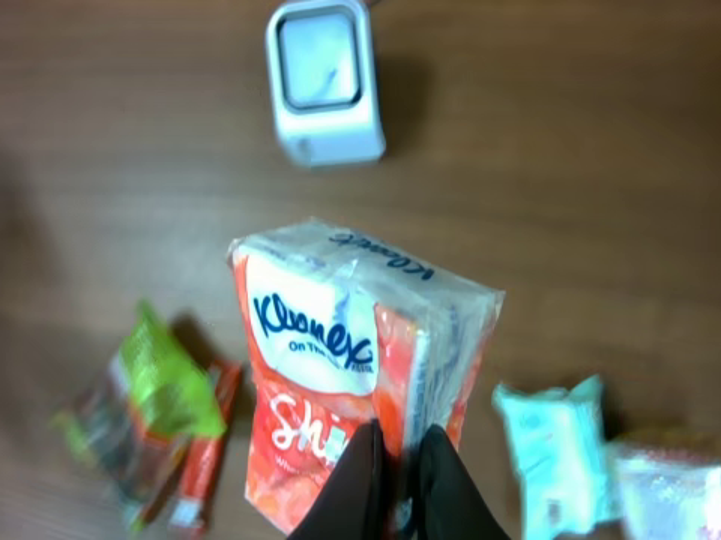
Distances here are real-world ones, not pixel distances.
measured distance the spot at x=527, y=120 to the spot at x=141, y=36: 43.5 centimetres
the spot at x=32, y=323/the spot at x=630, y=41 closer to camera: the spot at x=630, y=41
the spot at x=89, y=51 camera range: 57.7 centimetres
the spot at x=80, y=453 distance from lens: 48.9 centimetres
